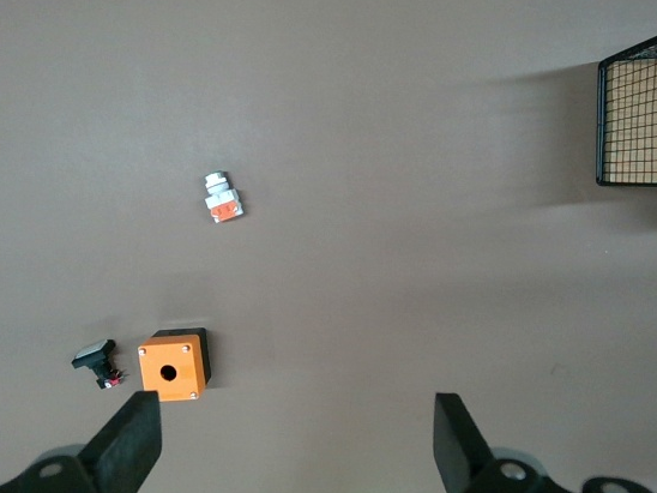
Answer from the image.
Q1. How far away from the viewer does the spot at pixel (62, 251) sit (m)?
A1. 0.640m

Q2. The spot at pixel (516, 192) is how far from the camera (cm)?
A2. 61.6cm

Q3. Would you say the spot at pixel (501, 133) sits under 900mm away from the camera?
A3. yes

